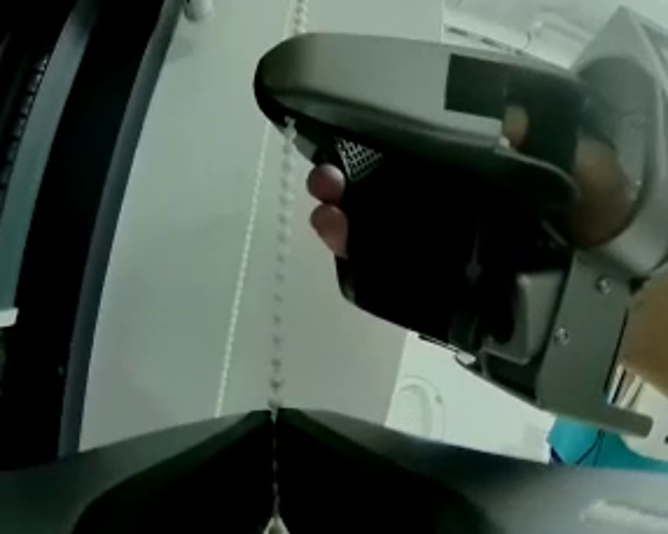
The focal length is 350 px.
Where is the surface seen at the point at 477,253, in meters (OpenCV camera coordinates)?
(0.057, -0.005, 0.137)

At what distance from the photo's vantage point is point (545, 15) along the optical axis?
5.508 ft

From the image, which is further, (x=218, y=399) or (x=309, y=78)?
(x=218, y=399)

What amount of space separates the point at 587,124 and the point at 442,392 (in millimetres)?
1975

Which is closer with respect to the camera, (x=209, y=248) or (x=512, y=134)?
(x=512, y=134)

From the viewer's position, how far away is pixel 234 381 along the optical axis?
243 mm

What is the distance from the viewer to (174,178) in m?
0.23

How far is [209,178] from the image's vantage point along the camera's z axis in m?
0.24

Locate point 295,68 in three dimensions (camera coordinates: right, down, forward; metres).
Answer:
(-0.010, -0.060, 0.097)

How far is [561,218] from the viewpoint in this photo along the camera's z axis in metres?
0.10

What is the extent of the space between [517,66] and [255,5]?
255 millimetres

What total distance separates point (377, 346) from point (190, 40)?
0.28 metres

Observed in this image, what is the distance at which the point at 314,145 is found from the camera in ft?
0.43

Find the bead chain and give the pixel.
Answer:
(281, 280)

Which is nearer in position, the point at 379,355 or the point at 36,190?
the point at 36,190

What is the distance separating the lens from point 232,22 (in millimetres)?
243

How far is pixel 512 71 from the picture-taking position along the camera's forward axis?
0.09 metres

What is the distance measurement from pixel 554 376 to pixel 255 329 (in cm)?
19.0
